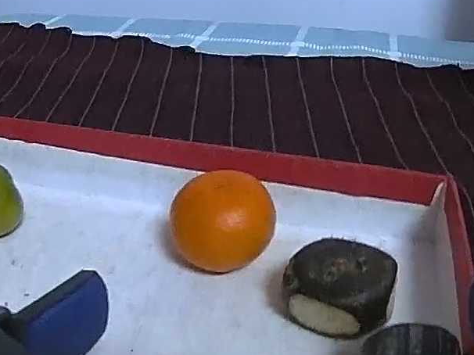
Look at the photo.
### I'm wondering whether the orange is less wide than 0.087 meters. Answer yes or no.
yes

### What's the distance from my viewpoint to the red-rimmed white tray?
about 0.196 meters

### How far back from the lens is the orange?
about 0.222 meters

